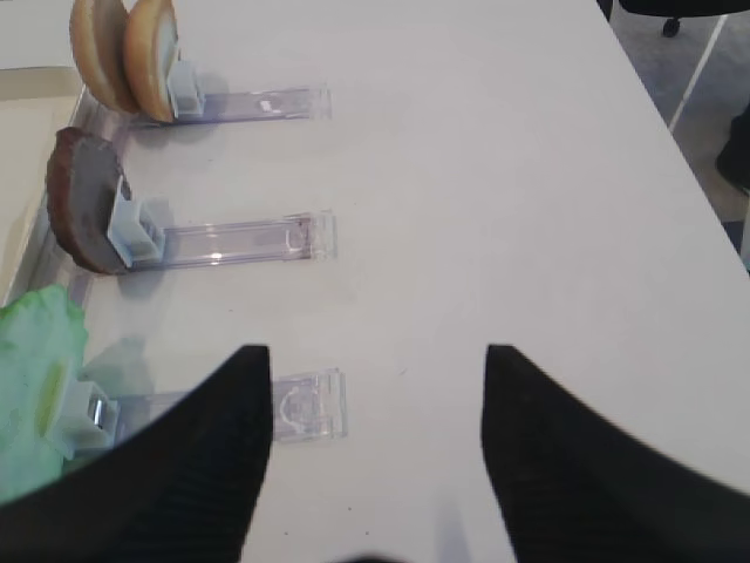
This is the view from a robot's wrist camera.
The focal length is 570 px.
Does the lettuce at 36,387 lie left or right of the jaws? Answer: My answer: left.
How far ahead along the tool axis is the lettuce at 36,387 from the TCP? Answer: Approx. 13.2 cm.
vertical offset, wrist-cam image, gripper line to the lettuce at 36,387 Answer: That's 8.9 cm down, gripper frame.
